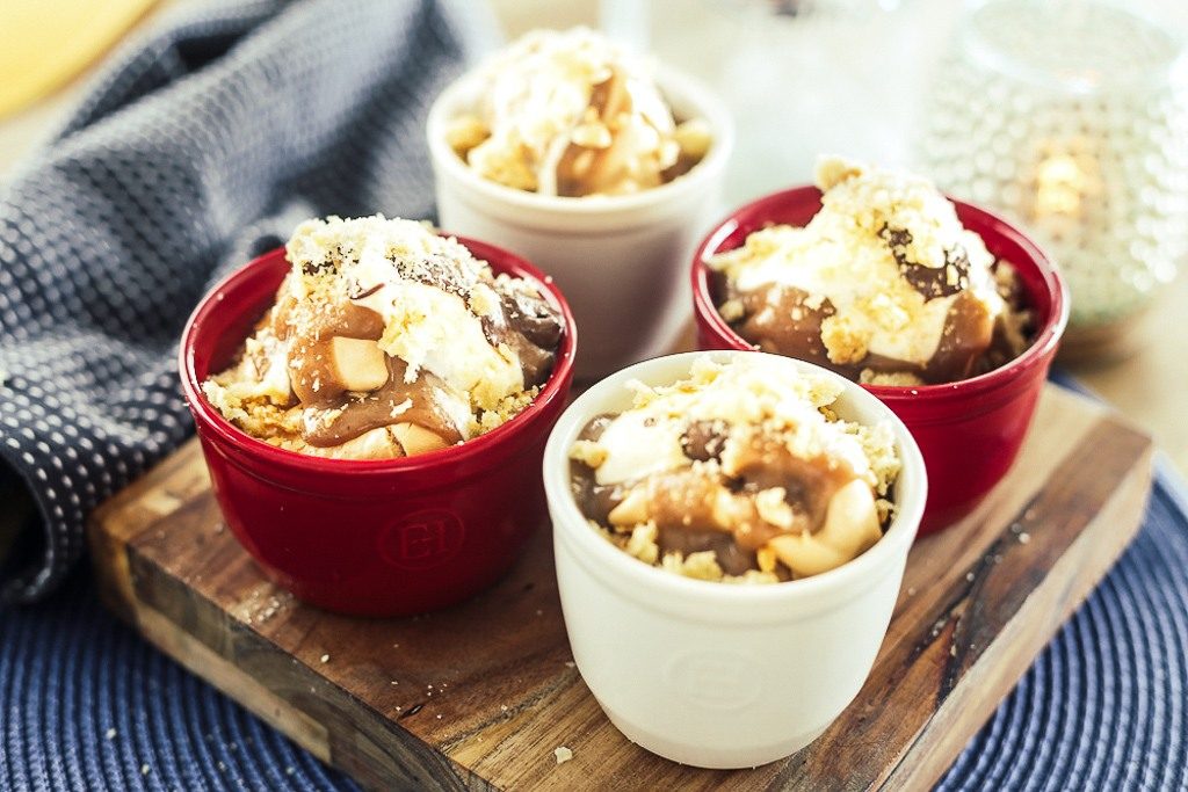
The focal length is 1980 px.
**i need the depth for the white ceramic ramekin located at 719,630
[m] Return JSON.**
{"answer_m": 0.450}

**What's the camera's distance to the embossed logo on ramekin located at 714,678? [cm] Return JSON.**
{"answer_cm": 46.1}

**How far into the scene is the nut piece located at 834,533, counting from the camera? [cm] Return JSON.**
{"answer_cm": 45.5}

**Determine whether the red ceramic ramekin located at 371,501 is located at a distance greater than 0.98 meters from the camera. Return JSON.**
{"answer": false}

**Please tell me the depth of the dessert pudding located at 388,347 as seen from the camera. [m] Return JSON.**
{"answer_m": 0.494}

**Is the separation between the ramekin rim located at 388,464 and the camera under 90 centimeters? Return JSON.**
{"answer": true}

